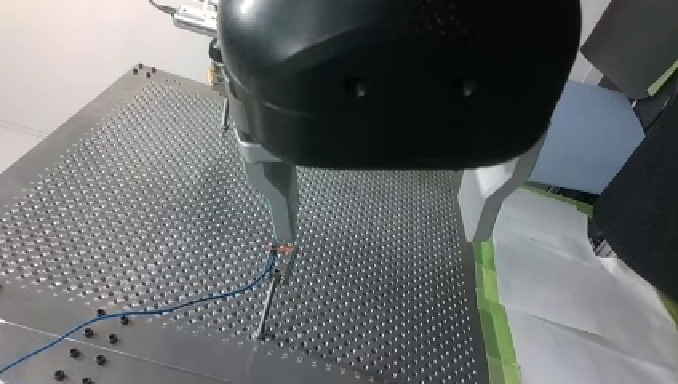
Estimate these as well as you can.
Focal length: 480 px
Estimate how far from the lens the spot at pixel x=23, y=199 is. -> Looks like 72.3 cm.
Between the spot at pixel x=650, y=52 and the spot at pixel x=205, y=303, how far is it? -> My estimate is 139.5 cm.
Compute the depth of the spot at pixel x=88, y=98 in camera coordinates. -> Roughly 174.6 cm.
